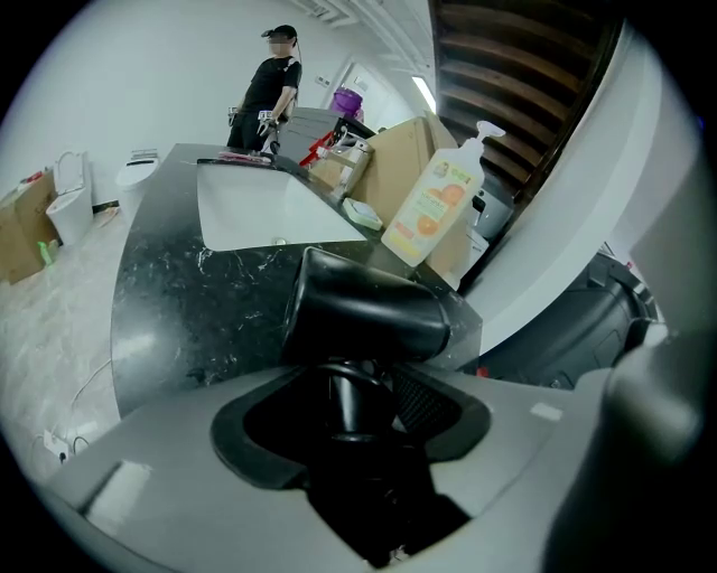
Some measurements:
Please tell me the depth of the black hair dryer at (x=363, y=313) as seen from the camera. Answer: 87mm
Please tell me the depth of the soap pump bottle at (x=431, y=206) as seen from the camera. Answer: 270mm
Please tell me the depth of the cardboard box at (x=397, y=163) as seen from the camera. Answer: 362mm
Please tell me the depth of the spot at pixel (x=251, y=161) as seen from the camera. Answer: 422mm
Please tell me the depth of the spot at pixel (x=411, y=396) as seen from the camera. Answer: 74mm
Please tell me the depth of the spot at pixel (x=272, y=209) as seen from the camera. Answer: 475mm
